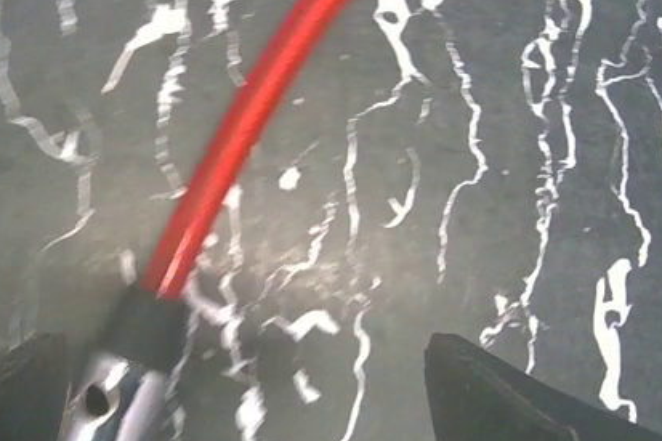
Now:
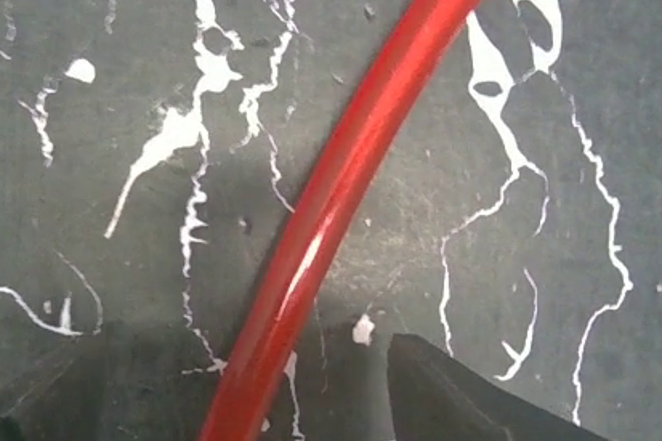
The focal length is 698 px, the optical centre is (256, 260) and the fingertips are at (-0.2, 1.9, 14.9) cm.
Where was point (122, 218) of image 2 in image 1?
[119, 79]
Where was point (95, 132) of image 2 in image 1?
[104, 15]
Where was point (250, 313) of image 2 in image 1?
[208, 151]
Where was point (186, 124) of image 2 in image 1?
[172, 17]
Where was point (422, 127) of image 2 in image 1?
[340, 38]
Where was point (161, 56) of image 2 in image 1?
out of view
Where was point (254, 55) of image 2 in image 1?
out of view
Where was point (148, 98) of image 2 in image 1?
out of view
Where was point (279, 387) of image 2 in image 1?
[224, 213]
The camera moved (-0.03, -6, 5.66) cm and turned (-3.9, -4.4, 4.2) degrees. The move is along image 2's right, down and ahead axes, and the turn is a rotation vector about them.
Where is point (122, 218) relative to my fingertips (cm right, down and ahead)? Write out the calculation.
In image 1: (119, 79)
Lens distortion: small
Corrected for the turn = (119, 79) rotated by (3.9, 4.4, -4.2) degrees = (157, 39)
Shift in y = 39 - 218 = -179 px
Pixels from centre = 39 - 260 = -221 px
Depth = (focal length * move down - pixels from centre * move ahead) / shift = (698 * (-6) - (-221) * 5.66) / (-179) = (-4188 - (-1250.86)) / (-179) = -2937.14 / (-179) = 16.4 cm
Right of the camera = (x - centre x) * depth / focal length = (122 - 256) * 16.4 / 698 = -3.1 cm
Down from the camera = (y - centre y) * depth / focal length = (218 - 260) * 16.4 / 698 = -1.0 cm
From the fingertips = (right, down, depth) - fingertips = (-3.1, -1.0, 16.4) - (-0.2, 1.9, 14.9) = (-2.9, -2.9, 1.5) cm
Between the fingers? no
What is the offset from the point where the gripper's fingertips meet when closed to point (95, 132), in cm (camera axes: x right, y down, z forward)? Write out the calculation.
In image 1: (104, 15)
Lens distortion: small
Corrected for the turn = (104, 15) rotated by (3.9, 4.4, -4.2) degrees = (137, -26)
Shift in y = -26 - 132 = -158 px
Pixels from centre = -26 - 260 = -286 px
Depth = (focal length * move down - pixels from centre * move ahead) / shift = (698 * (-6) - (-286) * 5.66) / (-158) = (-4188 - (-1618.76)) / (-158) = -2569.24 / (-158) = 16.3 cm
Right of the camera = (x - centre x) * depth / focal length = (95 - 256) * 16.3 / 698 = -3.8 cm
Down from the camera = (y - centre y) * depth / focal length = (132 - 260) * 16.3 / 698 = -3.0 cm
From the fingertips = (right, down, depth) - fingertips = (-3.8, -3.0, 16.3) - (-0.2, 1.9, 14.9) = (-3.6, -4.9, 1.4) cm
Between the fingers? no
